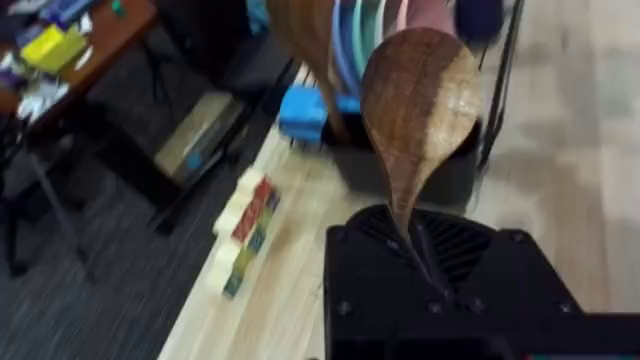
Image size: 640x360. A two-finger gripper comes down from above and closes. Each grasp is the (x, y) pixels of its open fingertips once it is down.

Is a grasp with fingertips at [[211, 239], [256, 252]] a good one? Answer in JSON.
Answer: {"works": true}

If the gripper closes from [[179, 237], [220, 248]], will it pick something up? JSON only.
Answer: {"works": false, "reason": "finger_hits_object"}

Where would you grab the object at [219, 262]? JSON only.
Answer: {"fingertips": [[211, 238], [264, 242]]}

